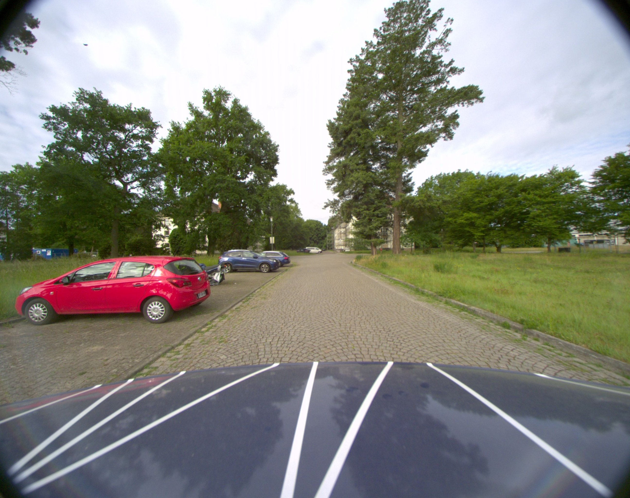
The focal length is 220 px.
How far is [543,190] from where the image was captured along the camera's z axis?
2546cm

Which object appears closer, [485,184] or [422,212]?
[422,212]

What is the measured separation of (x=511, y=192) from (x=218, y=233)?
132 ft

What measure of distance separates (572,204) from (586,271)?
19.6 m

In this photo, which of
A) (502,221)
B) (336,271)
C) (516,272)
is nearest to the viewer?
(516,272)

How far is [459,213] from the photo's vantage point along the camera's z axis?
32.0 m

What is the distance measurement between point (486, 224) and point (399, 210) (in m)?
15.5

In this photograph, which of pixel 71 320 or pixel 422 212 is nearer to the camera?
pixel 71 320

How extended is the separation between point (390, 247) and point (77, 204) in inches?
2362

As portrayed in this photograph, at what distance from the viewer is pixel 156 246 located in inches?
1261

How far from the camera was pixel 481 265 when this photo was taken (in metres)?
13.2

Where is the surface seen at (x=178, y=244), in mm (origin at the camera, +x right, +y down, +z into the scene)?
(-30473, -1521, 49033)

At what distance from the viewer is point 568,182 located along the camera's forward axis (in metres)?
23.8

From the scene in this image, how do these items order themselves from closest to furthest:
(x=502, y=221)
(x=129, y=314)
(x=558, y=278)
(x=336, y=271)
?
(x=129, y=314), (x=558, y=278), (x=336, y=271), (x=502, y=221)

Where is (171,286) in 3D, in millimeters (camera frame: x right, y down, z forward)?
(-3248, 775, 4979)

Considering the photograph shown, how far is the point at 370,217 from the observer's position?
1023 inches

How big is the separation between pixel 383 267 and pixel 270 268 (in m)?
7.36

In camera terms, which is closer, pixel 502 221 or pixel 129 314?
pixel 129 314

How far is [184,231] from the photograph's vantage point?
37.1 m

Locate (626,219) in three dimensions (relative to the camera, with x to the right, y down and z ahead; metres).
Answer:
(22.48, -2.33, 16.01)

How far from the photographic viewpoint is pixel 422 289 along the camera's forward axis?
7975 millimetres

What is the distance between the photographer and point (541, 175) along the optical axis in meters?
25.2

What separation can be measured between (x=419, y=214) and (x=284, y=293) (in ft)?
70.0
